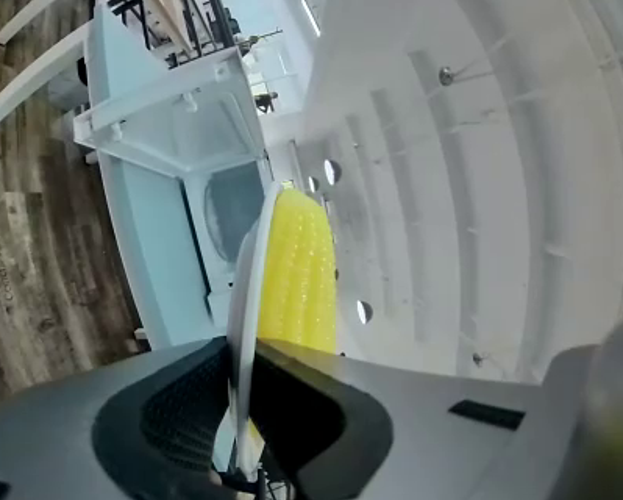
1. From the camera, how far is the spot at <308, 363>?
9 centimetres
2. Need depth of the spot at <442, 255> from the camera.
435 centimetres
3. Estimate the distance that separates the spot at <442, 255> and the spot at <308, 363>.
490 centimetres
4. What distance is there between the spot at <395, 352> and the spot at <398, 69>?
573 centimetres
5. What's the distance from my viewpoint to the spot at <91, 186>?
90 centimetres
